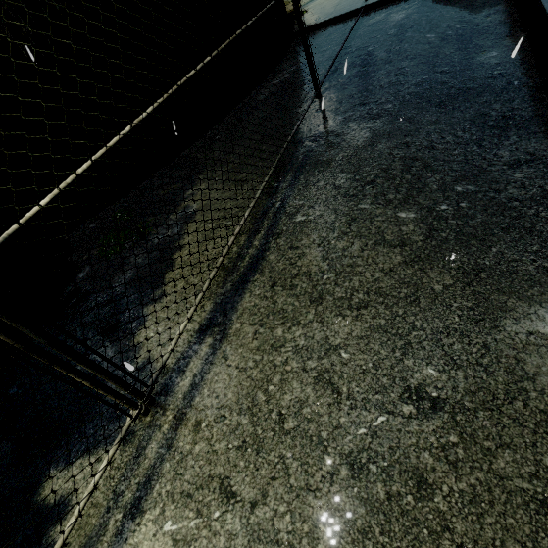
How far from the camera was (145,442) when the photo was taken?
7.26 feet

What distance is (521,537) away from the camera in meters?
1.52

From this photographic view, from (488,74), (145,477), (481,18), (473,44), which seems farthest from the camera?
(481,18)

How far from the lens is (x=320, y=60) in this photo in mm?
6378

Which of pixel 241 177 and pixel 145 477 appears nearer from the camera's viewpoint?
pixel 145 477

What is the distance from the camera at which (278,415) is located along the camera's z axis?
2.02m

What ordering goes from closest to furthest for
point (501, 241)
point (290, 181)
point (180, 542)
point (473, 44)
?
point (180, 542)
point (501, 241)
point (290, 181)
point (473, 44)

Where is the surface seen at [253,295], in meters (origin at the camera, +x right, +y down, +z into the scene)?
(-0.18, 0.18, 2.75)

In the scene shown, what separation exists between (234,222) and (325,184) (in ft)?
3.63

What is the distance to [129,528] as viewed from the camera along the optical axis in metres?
1.89

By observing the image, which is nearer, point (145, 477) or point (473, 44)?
point (145, 477)

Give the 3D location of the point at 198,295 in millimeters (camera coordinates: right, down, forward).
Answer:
(-729, 201, 3002)

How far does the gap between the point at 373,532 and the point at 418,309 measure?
1.30 meters

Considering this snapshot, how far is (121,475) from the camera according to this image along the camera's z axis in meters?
2.12

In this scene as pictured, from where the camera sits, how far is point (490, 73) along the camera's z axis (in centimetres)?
416

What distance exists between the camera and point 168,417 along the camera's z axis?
2278mm

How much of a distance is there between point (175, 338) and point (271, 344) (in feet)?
2.67

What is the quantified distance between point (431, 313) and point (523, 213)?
132 centimetres

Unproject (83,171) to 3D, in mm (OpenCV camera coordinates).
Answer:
(-1146, -622, 1820)

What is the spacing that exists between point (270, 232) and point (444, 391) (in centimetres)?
203

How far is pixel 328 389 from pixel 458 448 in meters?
0.71

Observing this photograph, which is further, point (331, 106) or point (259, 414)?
point (331, 106)

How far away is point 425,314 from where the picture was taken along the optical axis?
220 centimetres
